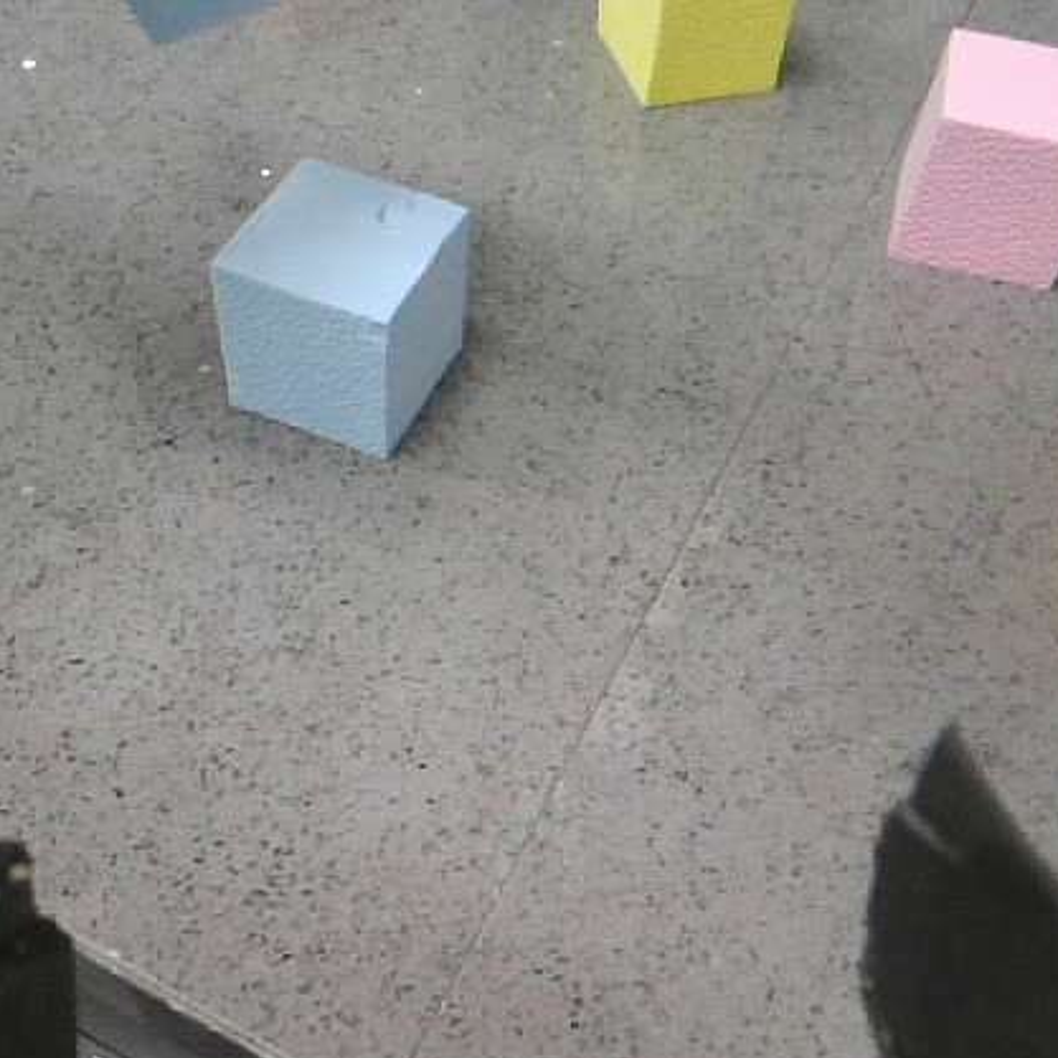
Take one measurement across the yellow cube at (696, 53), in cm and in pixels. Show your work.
Physical span ~ 7.1 cm
Edge pixels: (612, 53), (782, 53)
Apparent span = 782 - 612 = 170 px
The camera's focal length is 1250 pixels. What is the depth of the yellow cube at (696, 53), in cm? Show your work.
Distance = focal length * physical span / apparent span = 1250 * 7.1 / 170 = 52.2 cm
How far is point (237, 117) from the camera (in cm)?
52.1
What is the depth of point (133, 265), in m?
0.464
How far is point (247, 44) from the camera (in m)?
0.555
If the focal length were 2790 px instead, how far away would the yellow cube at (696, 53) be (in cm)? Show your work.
Distance = focal length * physical span / apparent span = 2790 * 7.1 / 170 = 116.5 cm
